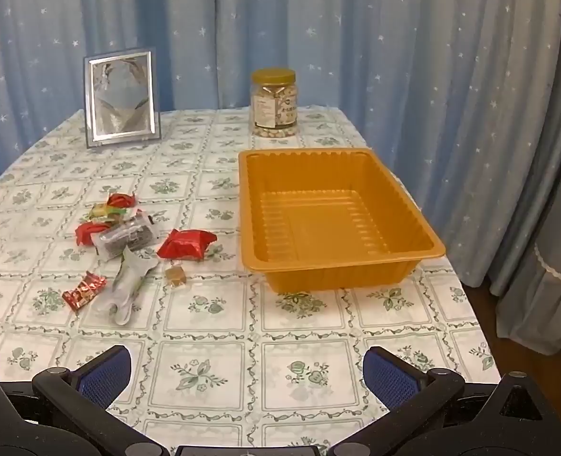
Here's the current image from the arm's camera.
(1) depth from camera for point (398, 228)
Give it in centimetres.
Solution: about 43.9 centimetres
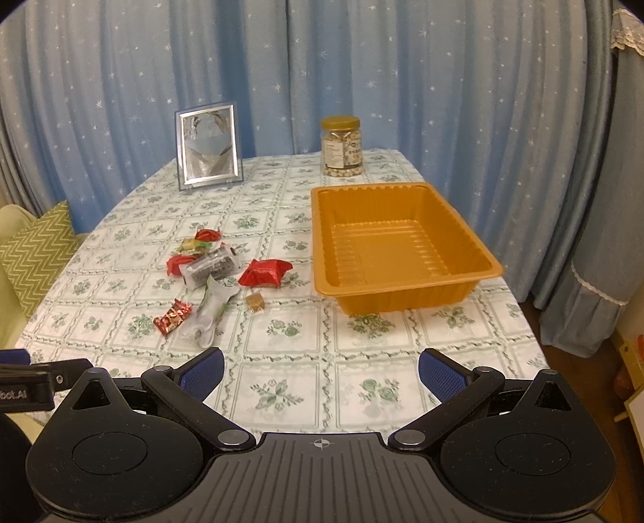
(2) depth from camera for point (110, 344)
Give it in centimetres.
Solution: about 33.0 centimetres
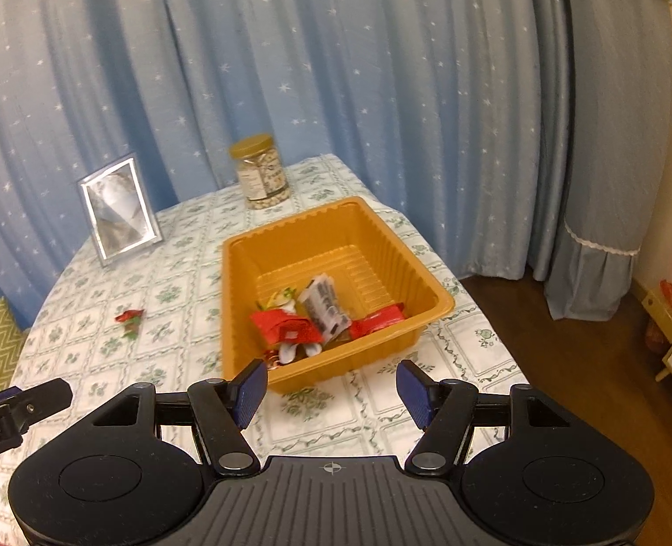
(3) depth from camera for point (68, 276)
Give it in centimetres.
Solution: about 65.8 centimetres
